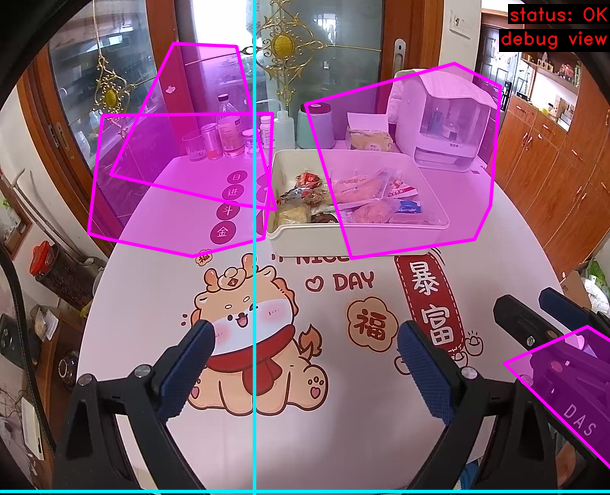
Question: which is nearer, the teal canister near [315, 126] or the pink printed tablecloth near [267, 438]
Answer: The pink printed tablecloth

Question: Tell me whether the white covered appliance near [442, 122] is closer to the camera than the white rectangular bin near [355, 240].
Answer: No

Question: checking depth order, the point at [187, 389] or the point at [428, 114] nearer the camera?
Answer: The point at [187, 389]

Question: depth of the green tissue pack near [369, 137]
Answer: About 585 millimetres

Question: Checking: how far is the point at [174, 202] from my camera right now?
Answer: About 528 millimetres

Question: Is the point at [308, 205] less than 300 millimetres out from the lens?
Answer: No

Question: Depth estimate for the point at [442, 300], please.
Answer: About 348 millimetres

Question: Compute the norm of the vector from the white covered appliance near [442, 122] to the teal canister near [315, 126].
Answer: About 360 millimetres

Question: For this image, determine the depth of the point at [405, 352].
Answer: About 99 millimetres

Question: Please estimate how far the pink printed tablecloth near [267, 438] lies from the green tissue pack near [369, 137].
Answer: About 713 millimetres

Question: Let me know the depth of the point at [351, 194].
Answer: About 424 millimetres

